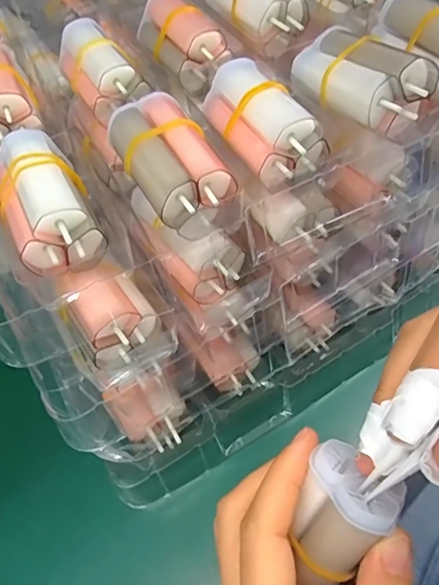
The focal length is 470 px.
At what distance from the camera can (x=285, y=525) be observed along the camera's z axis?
16.2 centimetres

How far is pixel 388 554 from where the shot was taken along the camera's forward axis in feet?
0.518

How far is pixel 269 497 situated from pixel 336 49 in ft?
0.660

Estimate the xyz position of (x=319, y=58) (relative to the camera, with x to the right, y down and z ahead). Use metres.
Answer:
(0.048, -0.112, 0.231)

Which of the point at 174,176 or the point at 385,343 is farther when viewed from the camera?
the point at 385,343

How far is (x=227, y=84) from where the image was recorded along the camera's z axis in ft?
0.748

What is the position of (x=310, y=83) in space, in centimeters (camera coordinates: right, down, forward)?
(4.3, -10.0, 22.9)

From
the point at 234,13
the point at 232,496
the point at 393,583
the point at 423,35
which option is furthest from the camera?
the point at 234,13

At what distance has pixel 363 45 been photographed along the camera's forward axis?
0.215 m

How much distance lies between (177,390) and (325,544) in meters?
0.110

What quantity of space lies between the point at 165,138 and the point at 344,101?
83 millimetres

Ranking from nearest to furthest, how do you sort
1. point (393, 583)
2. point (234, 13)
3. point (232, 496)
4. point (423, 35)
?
point (393, 583), point (232, 496), point (423, 35), point (234, 13)

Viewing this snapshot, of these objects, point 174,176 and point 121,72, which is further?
point 121,72

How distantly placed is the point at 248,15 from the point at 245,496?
25.8cm

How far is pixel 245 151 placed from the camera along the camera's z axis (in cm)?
21.4

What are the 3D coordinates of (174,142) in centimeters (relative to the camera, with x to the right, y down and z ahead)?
(-1.9, -6.3, 20.1)

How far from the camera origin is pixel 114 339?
199 mm

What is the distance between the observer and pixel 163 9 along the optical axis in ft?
0.910

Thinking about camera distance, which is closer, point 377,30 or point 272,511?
point 272,511

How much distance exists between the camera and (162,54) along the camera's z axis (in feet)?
0.894

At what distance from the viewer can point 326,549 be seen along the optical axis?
0.565 feet
